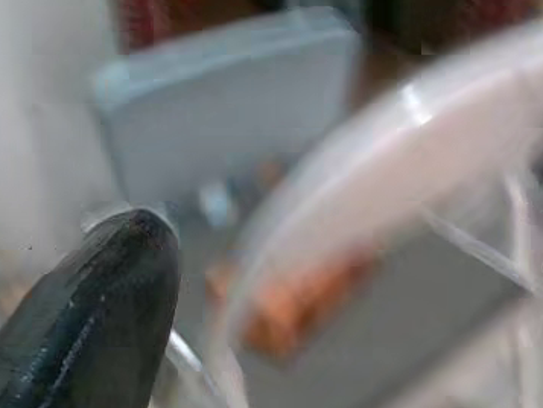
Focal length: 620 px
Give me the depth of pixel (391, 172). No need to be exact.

The camera is 14 in from pixel (391, 172).

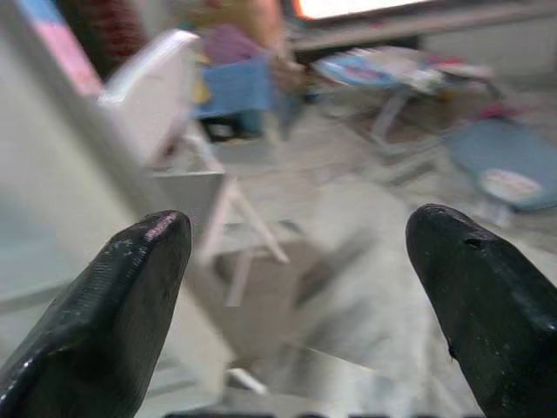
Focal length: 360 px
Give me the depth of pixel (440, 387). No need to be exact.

The camera is 31 in from pixel (440, 387).

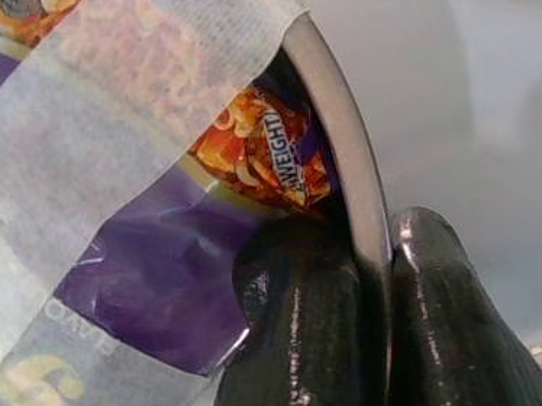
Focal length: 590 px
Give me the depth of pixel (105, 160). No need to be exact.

The camera is 4 in from pixel (105, 160).

